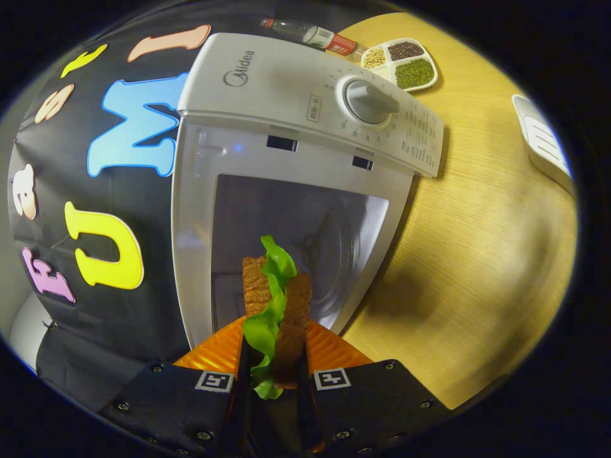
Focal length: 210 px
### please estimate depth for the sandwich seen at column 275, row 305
Somewhere near 10.2 cm.

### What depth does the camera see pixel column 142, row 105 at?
Roughly 30.8 cm.

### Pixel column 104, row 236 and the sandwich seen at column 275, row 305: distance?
They're about 60.6 cm apart.

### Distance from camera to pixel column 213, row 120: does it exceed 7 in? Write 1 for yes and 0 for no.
0

